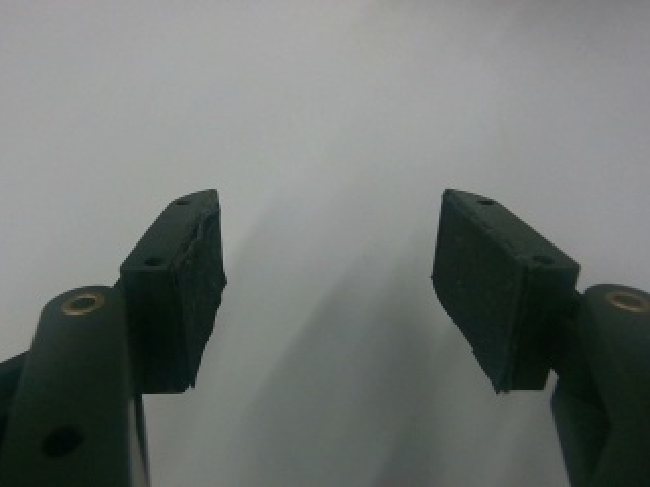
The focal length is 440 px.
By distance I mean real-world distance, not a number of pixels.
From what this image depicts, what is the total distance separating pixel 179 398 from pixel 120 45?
0.18 metres

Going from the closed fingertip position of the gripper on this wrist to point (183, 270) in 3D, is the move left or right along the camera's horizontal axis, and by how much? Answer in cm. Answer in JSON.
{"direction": "left", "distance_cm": 2.4}

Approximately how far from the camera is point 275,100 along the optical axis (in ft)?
0.57

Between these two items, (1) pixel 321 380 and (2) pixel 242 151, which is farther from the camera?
(2) pixel 242 151

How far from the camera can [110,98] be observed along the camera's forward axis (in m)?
0.20

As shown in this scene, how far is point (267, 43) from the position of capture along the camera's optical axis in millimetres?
193

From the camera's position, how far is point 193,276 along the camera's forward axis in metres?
0.08

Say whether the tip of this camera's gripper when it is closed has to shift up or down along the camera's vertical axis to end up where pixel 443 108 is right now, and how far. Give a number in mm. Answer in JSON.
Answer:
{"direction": "up", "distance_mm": 42}

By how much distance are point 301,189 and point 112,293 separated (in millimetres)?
87

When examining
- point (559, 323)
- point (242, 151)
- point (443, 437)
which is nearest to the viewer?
point (559, 323)

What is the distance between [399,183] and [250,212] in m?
0.05

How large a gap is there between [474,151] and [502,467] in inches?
3.60

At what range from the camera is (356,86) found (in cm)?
16.9

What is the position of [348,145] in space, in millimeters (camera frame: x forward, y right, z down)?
(156, 8, -35)

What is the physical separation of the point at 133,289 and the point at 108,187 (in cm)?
11.4

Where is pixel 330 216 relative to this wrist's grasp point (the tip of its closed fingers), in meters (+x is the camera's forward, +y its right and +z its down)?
(0.035, 0.002, -0.004)

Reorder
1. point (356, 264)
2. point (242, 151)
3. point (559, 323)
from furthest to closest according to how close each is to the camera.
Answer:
point (242, 151)
point (356, 264)
point (559, 323)

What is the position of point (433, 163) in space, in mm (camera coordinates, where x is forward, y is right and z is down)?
(145, 35, -26)

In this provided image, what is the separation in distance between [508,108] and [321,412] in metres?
0.11

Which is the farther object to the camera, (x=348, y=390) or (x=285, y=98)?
(x=285, y=98)

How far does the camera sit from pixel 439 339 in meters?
0.12

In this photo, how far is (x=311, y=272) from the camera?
0.441ft

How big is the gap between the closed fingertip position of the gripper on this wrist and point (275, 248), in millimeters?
37

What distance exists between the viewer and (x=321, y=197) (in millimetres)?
147

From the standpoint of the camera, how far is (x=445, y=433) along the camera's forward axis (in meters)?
0.11

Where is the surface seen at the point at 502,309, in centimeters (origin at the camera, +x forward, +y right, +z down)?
(8.1, 3.2, 1.2)
